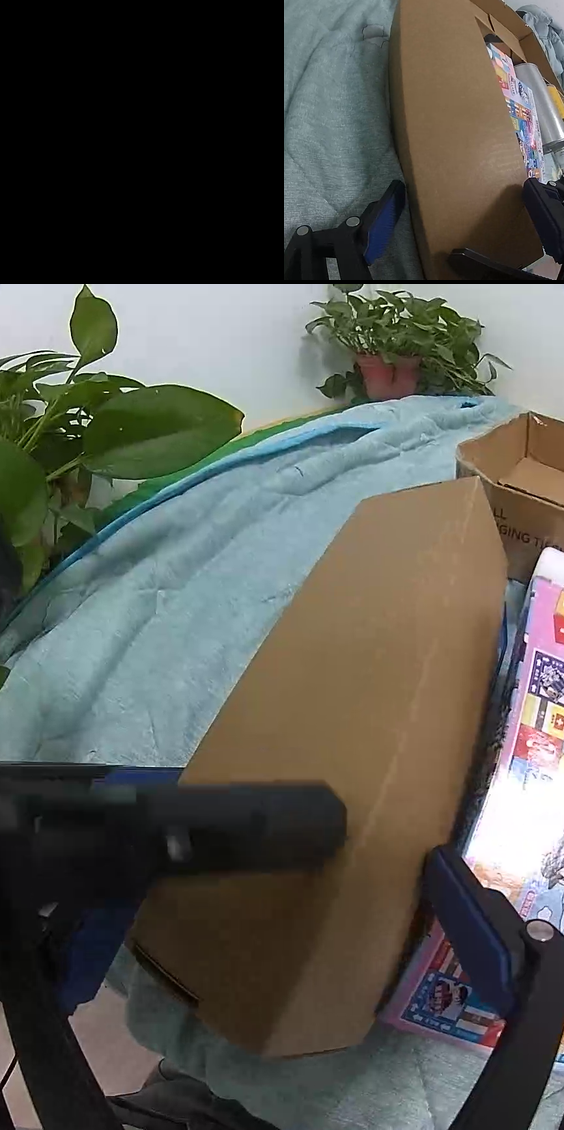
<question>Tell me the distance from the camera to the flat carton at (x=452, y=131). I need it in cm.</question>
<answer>12.9 centimetres</answer>
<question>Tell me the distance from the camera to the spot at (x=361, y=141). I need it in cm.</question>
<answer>15.8 centimetres</answer>
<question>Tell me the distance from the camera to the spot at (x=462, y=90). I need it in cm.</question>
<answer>14.3 centimetres</answer>
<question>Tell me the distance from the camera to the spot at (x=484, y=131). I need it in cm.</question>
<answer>13.4 centimetres</answer>
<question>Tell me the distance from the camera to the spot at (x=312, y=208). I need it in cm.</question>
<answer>11.3 centimetres</answer>
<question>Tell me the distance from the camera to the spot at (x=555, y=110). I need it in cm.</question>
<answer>27.8 centimetres</answer>
